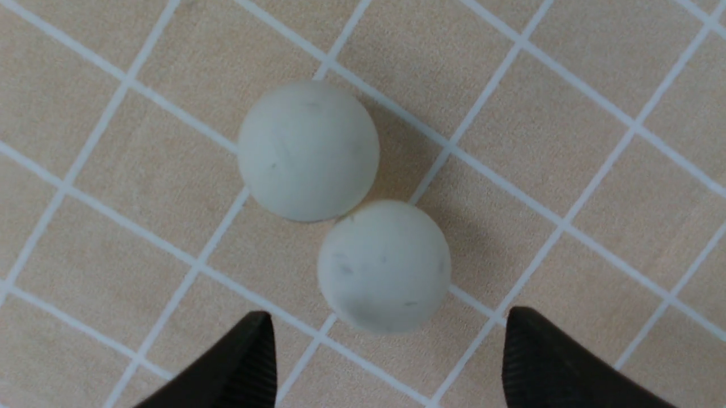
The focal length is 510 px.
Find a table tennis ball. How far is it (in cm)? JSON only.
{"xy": [308, 154], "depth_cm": 12.8}
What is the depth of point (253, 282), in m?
0.17
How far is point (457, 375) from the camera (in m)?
0.18
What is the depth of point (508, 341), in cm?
11.4
